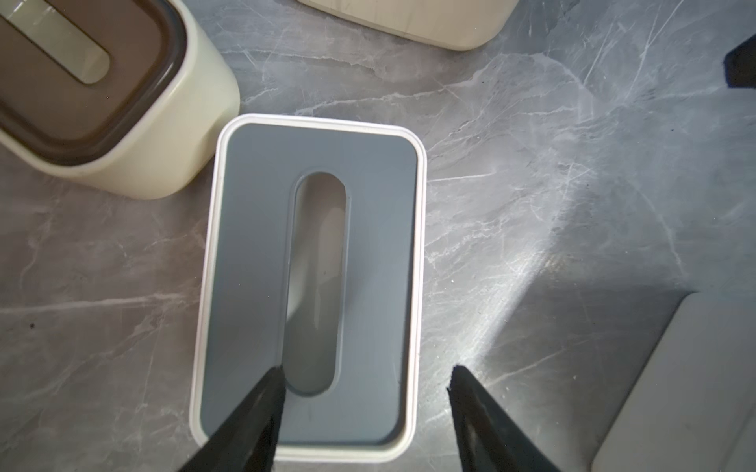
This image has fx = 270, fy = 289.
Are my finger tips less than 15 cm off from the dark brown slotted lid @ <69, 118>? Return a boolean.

False

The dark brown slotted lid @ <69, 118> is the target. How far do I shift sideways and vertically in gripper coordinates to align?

16.3 cm left / 7.4 cm up

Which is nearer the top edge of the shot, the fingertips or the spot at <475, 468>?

The fingertips

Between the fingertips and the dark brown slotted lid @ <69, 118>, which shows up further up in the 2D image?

The dark brown slotted lid @ <69, 118>

